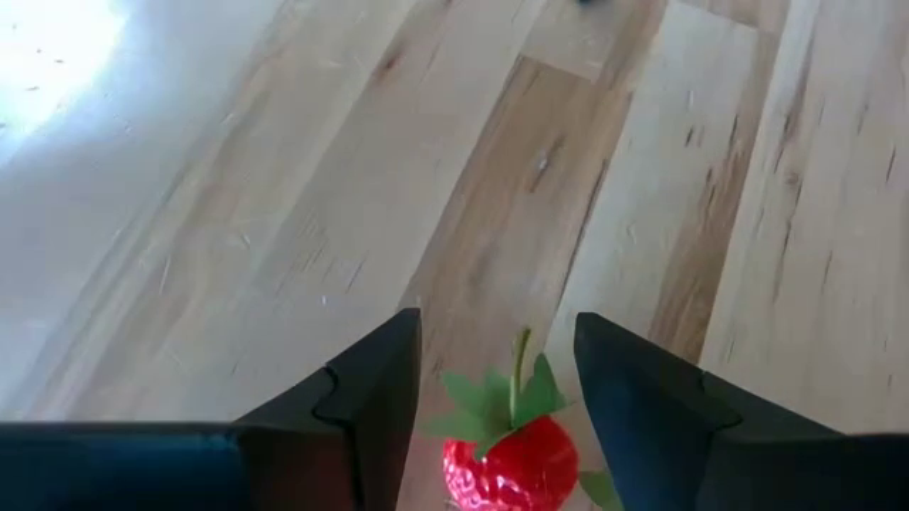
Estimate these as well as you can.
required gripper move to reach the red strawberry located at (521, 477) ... 0in right, 1in down, 1in back
